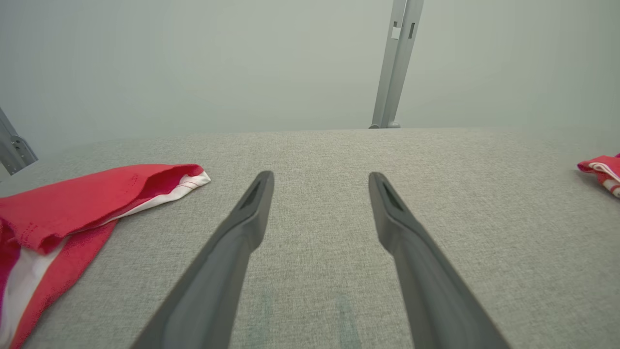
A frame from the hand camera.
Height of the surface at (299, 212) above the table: 0.0 cm
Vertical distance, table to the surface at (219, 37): 8.2 cm
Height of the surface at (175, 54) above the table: 4.8 cm
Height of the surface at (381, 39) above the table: 8.1 cm
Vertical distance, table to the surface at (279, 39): 7.7 cm
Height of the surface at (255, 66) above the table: 1.9 cm
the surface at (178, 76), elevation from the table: 0.0 cm
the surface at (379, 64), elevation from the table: 2.5 cm
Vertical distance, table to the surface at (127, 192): 2.2 cm
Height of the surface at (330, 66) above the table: 1.8 cm
